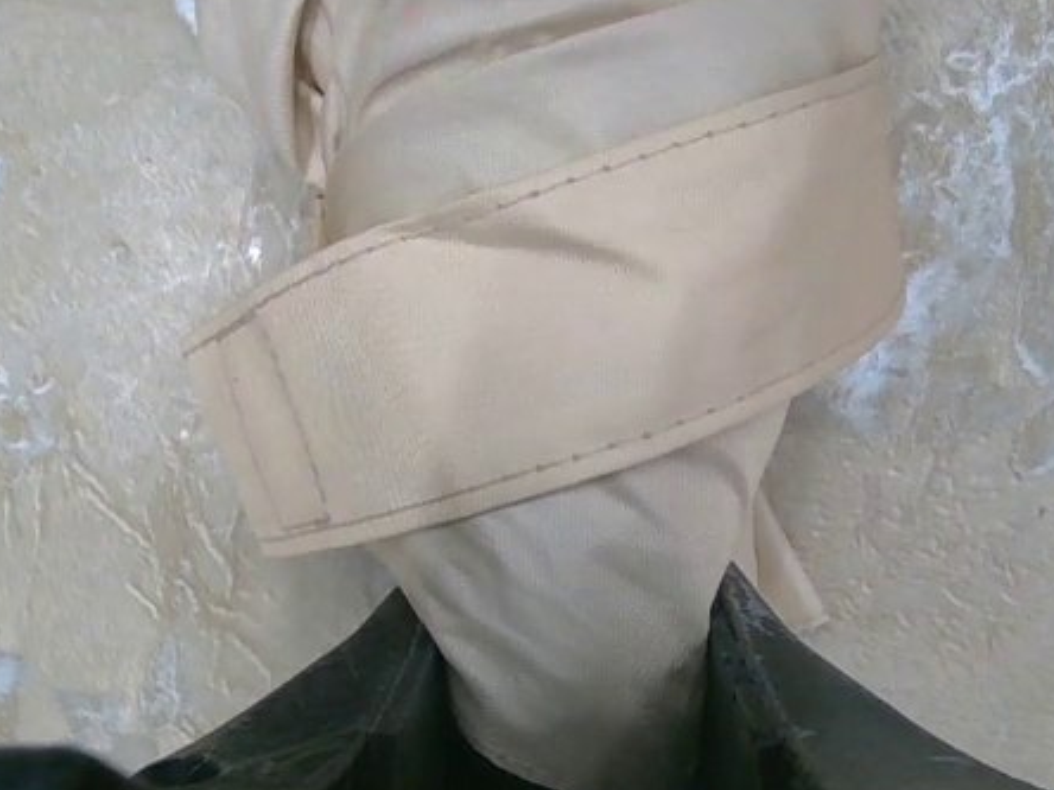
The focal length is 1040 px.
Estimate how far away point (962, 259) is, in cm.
15.0
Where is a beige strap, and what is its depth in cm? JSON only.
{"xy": [528, 338], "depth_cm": 10.0}
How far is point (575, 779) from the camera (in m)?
0.107
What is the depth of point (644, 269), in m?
0.099
